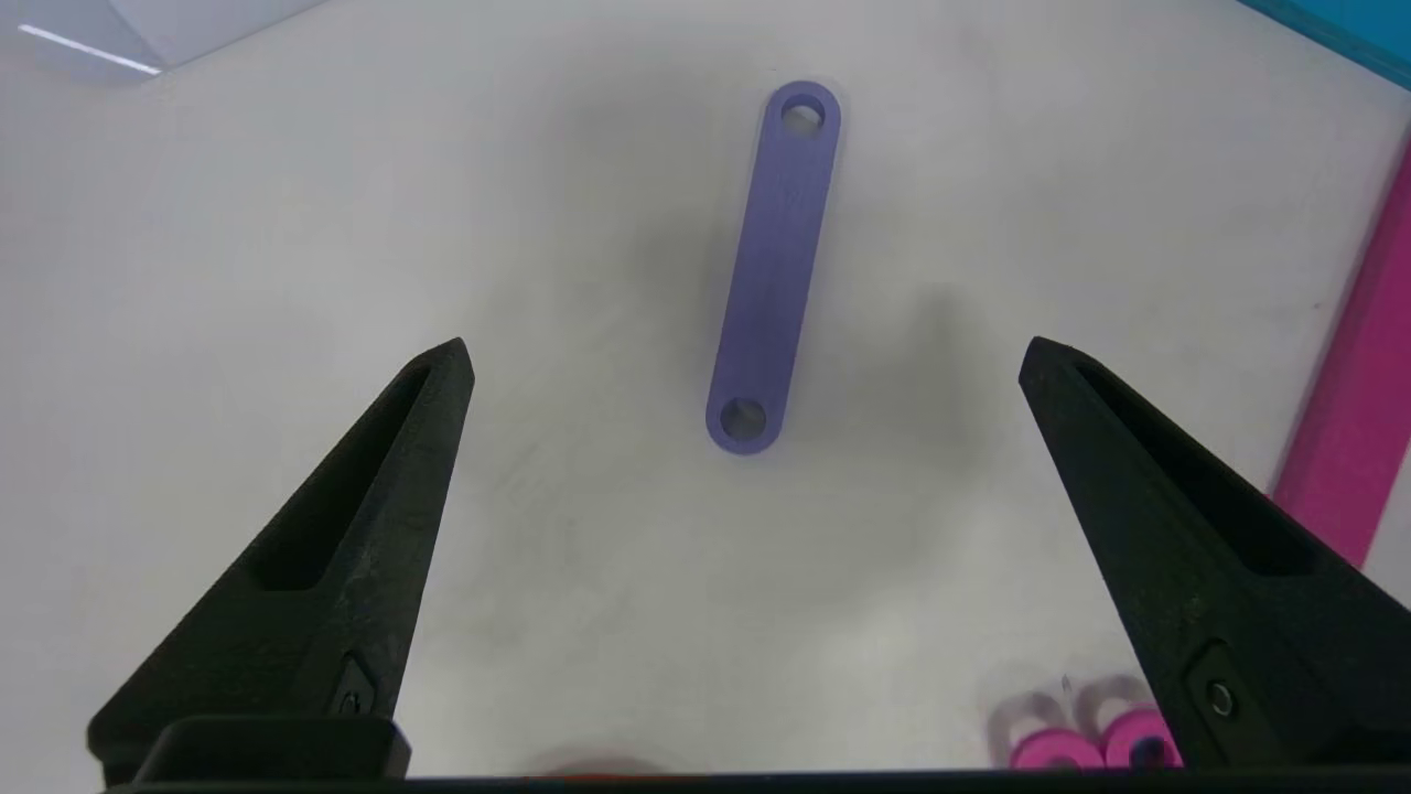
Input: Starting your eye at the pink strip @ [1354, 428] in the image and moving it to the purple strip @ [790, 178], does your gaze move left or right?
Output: Left
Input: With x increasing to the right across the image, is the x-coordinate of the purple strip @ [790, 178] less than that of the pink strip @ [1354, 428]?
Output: Yes
